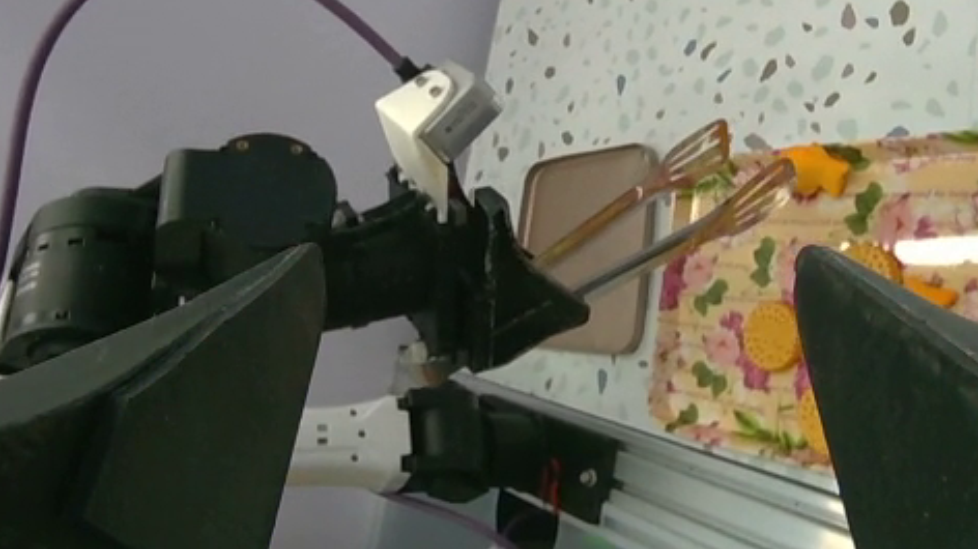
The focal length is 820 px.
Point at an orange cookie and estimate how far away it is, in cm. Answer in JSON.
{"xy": [771, 342], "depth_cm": 55.8}
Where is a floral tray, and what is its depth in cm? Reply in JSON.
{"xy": [960, 201], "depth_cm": 49.2}
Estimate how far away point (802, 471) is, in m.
0.532
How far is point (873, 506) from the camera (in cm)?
11.2
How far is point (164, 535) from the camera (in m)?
0.091
